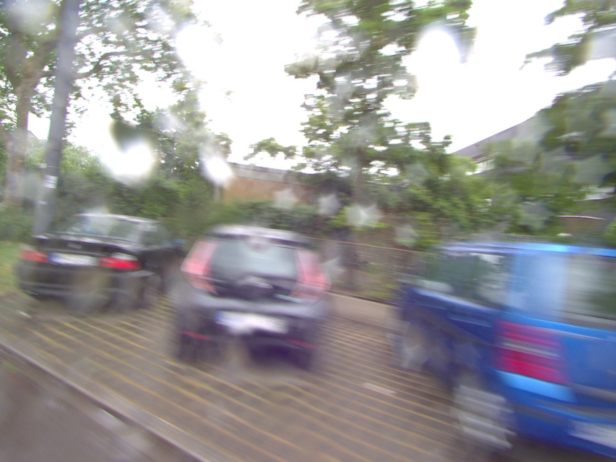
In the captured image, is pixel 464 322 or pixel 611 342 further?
pixel 464 322

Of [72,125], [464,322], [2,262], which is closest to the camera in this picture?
[464,322]

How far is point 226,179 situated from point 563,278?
17.9 m

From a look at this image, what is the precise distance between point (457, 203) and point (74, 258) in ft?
53.3

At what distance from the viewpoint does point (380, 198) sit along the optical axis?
58.9 ft

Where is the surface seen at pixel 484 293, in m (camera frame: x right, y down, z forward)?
(1.79, 0.61, 3.87)

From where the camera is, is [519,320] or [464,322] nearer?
[519,320]

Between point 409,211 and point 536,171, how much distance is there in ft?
35.4

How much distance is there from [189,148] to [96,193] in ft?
17.0

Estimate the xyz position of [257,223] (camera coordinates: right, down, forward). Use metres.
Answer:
(-1.45, -0.19, 10.87)

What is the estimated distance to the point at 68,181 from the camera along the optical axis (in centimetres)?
1594

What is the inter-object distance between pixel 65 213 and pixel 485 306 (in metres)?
17.2

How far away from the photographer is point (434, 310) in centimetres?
414

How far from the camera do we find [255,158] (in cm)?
1927

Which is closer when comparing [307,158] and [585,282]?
[585,282]

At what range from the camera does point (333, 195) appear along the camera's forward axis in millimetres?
17586

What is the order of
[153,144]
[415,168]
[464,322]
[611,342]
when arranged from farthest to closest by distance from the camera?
[153,144] → [415,168] → [464,322] → [611,342]

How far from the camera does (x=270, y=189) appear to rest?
66.5 ft

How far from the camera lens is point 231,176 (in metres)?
20.1

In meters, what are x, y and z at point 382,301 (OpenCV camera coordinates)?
(1.77, 1.59, 8.96)

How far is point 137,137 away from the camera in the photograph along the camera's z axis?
110ft

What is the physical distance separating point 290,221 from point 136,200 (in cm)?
670

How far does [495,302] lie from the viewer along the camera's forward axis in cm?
309
